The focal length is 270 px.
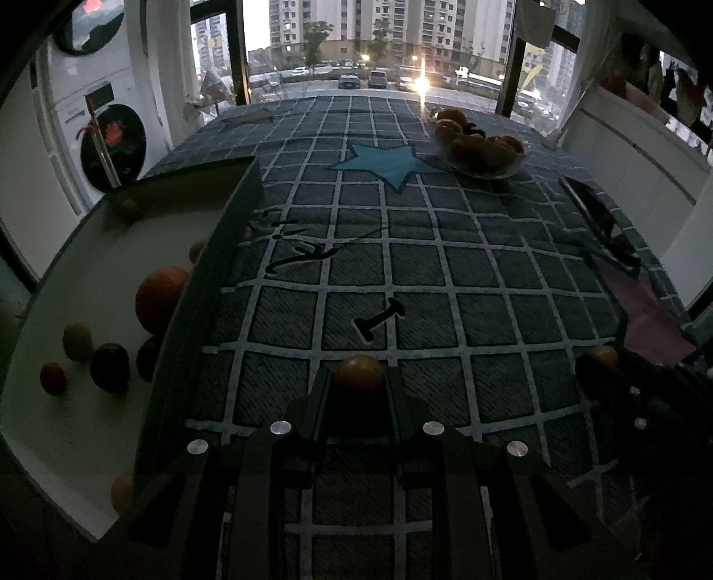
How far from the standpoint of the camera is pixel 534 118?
1467 millimetres

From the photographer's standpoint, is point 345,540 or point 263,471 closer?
point 263,471

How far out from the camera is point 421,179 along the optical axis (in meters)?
0.247

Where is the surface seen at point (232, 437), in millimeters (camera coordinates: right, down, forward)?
(-59, 61, 107)

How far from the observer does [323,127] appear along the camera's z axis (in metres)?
0.344

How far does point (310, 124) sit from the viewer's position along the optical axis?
14.07 inches

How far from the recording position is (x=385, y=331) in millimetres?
146

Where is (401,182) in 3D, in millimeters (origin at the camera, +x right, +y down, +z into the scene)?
(39, -115, 241)

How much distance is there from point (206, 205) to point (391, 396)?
230 millimetres

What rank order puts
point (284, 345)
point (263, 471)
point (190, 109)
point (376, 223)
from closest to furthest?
point (263, 471) < point (284, 345) < point (376, 223) < point (190, 109)

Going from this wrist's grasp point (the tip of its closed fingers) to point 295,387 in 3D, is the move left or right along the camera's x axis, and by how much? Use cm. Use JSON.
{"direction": "left", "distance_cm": 3.1}

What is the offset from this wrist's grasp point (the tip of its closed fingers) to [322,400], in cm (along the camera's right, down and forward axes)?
(-1.3, 0.0, -3.6)

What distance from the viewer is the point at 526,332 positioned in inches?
5.78

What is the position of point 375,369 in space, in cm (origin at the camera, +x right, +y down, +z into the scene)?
(0.6, 2.7, 11.1)

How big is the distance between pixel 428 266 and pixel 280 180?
16.8 cm

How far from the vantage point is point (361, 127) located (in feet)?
1.128

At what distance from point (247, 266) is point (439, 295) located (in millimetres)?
123

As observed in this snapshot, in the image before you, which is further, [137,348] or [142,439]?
[137,348]

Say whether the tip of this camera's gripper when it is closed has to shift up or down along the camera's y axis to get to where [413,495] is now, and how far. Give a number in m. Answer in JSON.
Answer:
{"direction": "down", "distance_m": 0.048}

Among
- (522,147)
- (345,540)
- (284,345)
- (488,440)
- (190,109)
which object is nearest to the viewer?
(345,540)

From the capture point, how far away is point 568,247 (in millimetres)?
200

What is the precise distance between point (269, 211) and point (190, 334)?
4.98 inches

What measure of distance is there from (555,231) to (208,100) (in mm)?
1688

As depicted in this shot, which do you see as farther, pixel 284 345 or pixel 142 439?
pixel 284 345

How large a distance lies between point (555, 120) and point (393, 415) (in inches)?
86.47

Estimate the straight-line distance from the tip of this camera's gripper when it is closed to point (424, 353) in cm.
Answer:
3.6

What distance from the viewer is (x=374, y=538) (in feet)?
0.278
